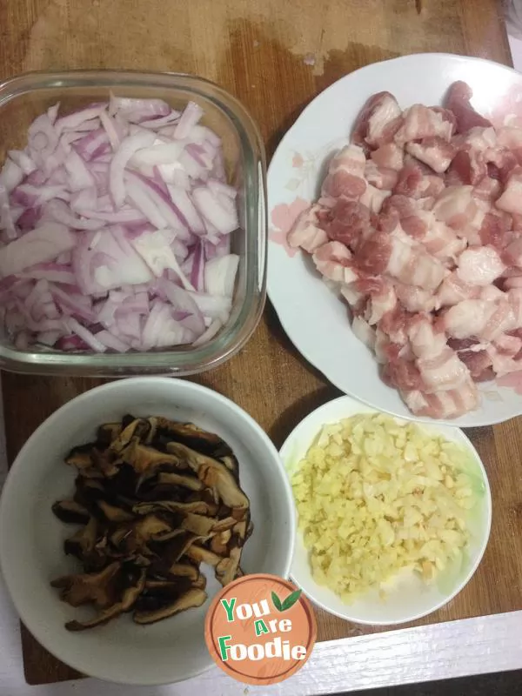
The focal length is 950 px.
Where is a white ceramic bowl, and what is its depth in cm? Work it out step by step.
Pixel: (409, 586)
Endpoints: (318, 409), (428, 612)
Size in pixels = sqrt((428 - 318)**2 + (612 - 409)**2) = 231 px
Actual size ~ 11.5 cm
Distance = focal length * actual size / size in pixels = 950 * 11.5 / 231 = 47.3 cm
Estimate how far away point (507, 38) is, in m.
0.53
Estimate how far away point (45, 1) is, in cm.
49.3
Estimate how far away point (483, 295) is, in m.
0.48
